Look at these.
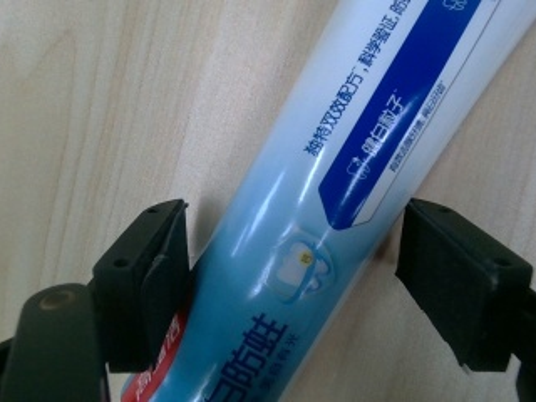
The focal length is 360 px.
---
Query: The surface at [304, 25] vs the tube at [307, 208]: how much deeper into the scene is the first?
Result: about 0.033 metres
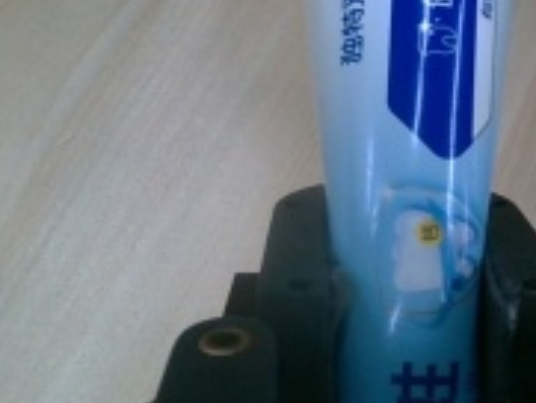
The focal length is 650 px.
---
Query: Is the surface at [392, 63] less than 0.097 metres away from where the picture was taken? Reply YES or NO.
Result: YES
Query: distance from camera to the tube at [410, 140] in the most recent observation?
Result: about 0.076 metres
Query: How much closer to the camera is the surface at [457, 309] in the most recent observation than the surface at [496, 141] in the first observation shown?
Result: 0.034 metres
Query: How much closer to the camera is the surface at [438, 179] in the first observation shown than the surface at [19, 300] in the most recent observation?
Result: 0.057 metres
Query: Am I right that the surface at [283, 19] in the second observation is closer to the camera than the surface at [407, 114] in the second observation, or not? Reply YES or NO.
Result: NO
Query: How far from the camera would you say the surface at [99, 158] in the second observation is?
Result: about 0.184 metres
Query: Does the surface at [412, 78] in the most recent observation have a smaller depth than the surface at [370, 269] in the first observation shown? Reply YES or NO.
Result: YES
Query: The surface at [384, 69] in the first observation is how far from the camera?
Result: about 0.088 metres
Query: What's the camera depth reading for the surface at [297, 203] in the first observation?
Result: about 0.084 metres
